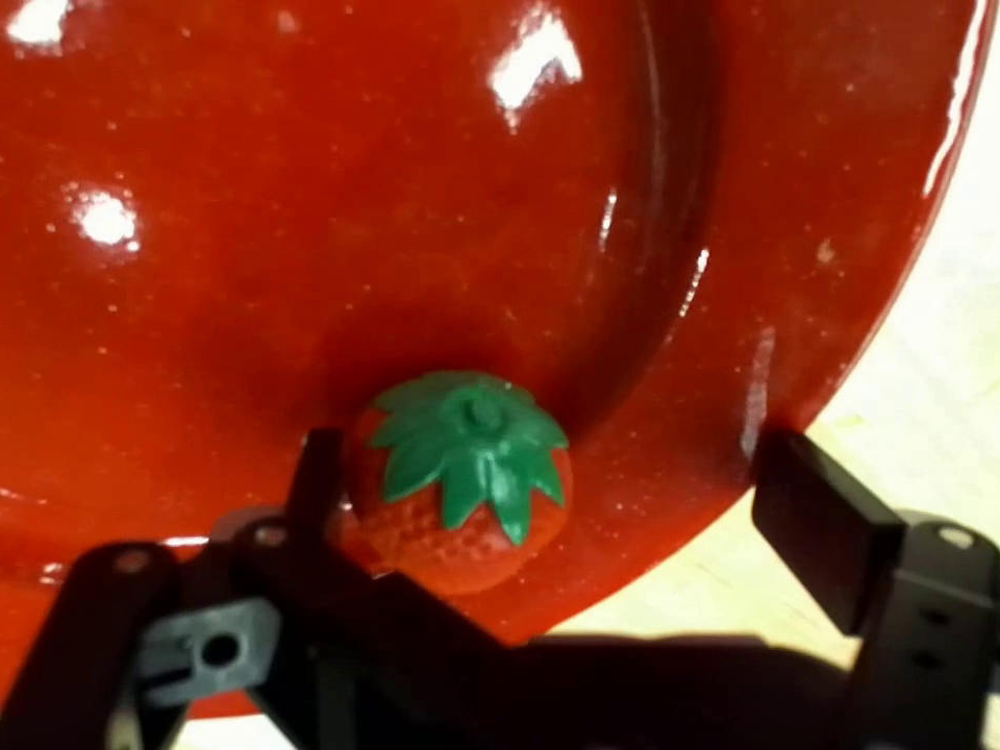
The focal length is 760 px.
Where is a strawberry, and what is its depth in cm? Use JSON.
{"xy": [459, 475], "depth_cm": 13.6}
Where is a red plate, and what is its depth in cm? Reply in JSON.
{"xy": [141, 220], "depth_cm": 13.5}
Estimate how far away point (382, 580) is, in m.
0.095
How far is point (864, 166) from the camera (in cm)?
12.6
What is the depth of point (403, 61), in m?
0.124
